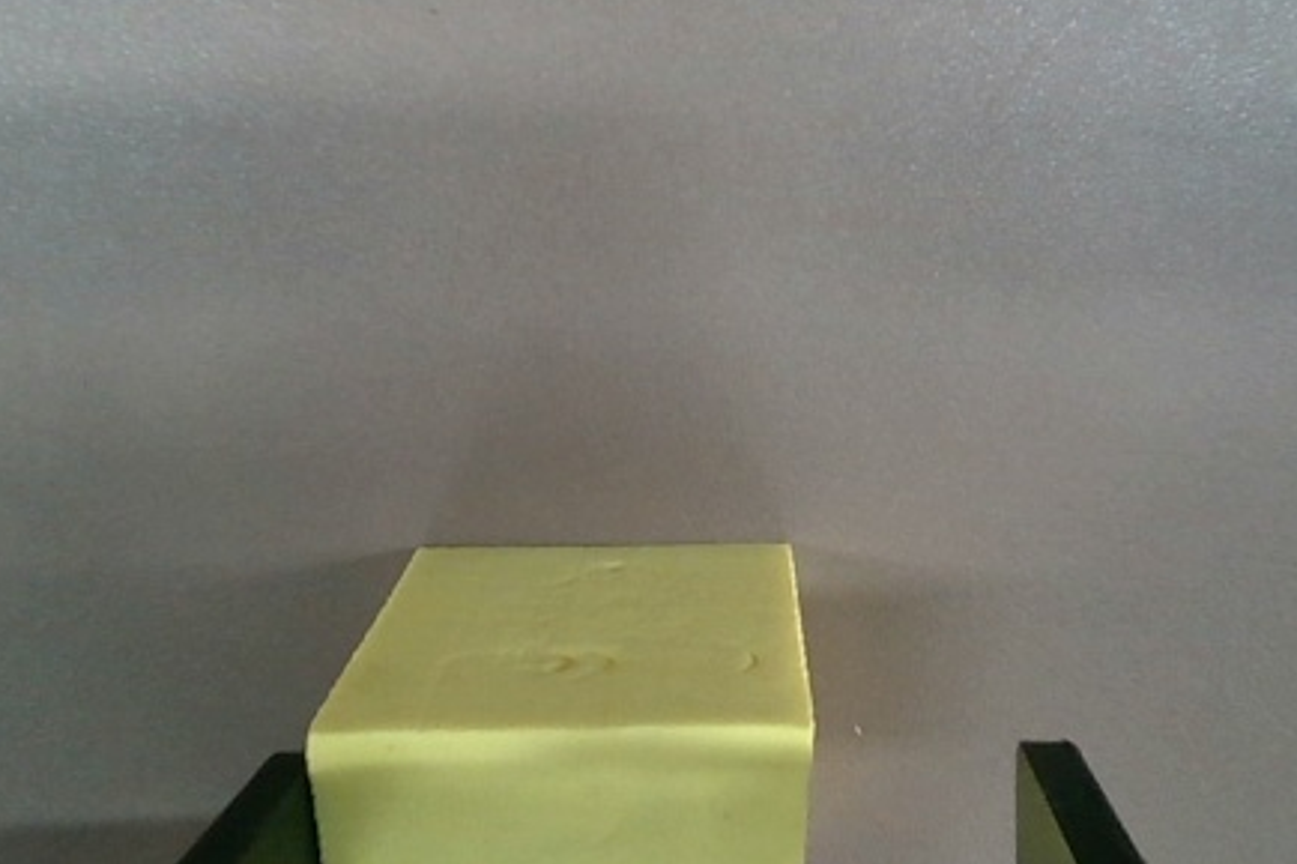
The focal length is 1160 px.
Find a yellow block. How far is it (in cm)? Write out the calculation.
Pixel: (563, 736)
Opposite edges: (318, 801), (805, 801)
Span in pixels = 805 - 318 = 487 px
Physical span ~ 5.7 cm
Depth = focal length * physical span / span in pixels = 1160 * 5.7 / 487 = 13.6 cm
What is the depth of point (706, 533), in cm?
19.3
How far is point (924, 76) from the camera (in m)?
0.180
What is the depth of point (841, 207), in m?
0.183
